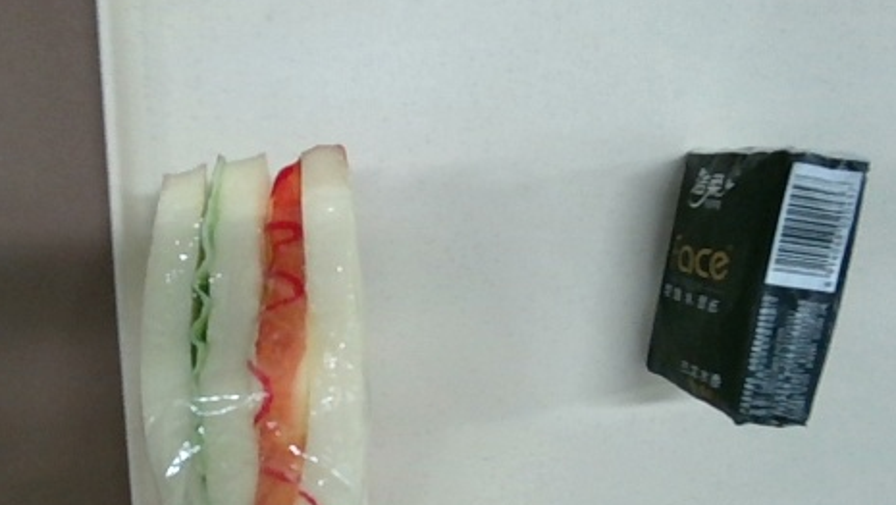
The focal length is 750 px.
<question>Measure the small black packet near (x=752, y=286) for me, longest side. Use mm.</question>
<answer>77</answer>
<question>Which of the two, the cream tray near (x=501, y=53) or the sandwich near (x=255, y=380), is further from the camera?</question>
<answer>cream tray</answer>
